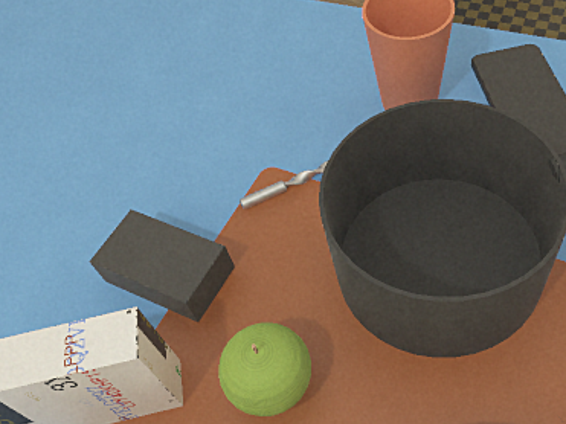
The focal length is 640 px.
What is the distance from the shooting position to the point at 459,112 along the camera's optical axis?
0.476 meters

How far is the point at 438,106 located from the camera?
1.562ft

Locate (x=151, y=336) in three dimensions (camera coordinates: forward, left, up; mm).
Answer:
(439, 85, -82)

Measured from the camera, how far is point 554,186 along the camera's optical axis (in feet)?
1.428

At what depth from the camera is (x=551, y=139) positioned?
54.2 centimetres

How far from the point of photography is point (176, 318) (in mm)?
517

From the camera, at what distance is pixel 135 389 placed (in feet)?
1.433

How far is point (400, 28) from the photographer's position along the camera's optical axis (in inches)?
22.76

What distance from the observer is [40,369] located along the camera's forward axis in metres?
0.409

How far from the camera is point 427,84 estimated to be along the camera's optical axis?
555mm
